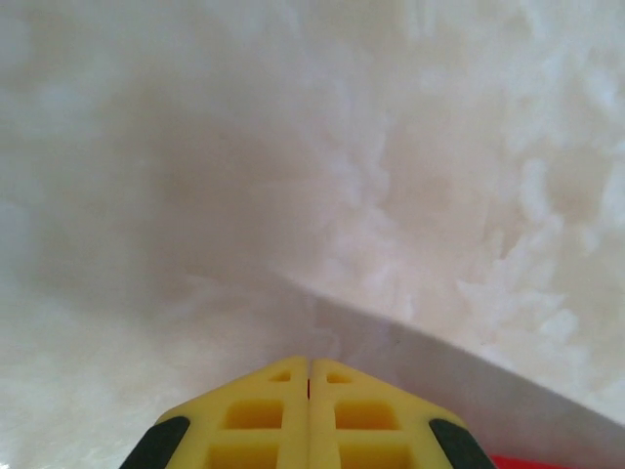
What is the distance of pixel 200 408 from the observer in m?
0.067

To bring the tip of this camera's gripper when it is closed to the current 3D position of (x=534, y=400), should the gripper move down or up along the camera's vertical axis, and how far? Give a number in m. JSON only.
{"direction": "down", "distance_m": 0.035}

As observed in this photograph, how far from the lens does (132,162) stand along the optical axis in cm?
10.0

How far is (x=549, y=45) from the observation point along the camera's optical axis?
0.480 ft

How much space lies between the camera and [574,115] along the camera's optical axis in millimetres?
155

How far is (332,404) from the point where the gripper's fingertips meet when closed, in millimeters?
24

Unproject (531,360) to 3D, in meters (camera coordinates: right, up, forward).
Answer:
(0.095, -0.051, 0.159)

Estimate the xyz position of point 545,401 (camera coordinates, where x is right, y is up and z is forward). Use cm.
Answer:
(10.4, -7.1, 16.5)

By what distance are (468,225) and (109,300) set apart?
0.120 meters

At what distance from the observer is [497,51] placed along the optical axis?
0.138 meters

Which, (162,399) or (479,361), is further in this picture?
(479,361)

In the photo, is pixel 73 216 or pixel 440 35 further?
pixel 440 35

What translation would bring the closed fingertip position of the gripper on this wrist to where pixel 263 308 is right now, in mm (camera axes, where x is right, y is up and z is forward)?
(-14, 13, 22)

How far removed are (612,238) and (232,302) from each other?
0.170 meters

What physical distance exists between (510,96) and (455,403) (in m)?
0.118

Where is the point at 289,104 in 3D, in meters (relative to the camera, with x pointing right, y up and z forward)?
(-0.005, 0.039, 0.113)

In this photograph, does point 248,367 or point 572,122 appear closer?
point 248,367

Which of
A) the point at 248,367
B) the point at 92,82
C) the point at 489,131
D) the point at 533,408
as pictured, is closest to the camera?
the point at 92,82

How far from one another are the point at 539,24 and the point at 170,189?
147mm

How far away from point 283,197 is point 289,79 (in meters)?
0.035

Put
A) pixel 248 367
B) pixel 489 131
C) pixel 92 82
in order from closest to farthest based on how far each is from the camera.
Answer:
pixel 92 82
pixel 248 367
pixel 489 131

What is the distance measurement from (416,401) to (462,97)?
108mm

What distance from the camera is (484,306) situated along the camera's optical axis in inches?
5.79

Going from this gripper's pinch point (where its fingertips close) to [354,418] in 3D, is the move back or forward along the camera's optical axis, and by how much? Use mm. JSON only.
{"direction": "back", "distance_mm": 20}

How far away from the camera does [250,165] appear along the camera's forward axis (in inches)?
4.35

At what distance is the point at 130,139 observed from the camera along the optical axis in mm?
99

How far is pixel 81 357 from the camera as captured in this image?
0.100 meters
